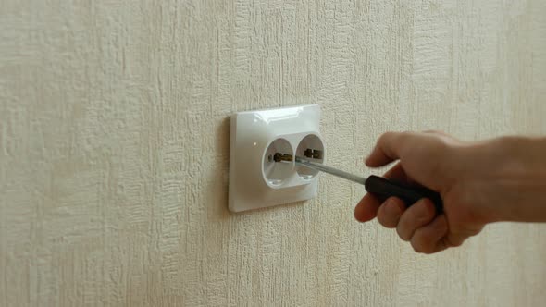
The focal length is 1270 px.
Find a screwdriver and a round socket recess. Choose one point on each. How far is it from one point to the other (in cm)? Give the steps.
Screwdriver: at (373, 182), depth ≈ 100.9 cm
Round socket recess: at (277, 167), depth ≈ 107.0 cm
Gap in the image plane ≈ 7.7 cm
Depth gap = 107.0 - 100.9 = 6.1 cm
Straight-line distance = √(gap in the image plane² + depth gap²) = √(7.7² + 6.1²) = 9.8 cm
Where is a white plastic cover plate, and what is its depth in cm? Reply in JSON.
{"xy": [260, 151], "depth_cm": 104.4}
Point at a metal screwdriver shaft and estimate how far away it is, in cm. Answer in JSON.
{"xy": [329, 170], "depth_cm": 103.6}
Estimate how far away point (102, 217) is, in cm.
96.8
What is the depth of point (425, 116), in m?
1.19
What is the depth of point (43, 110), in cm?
92.8
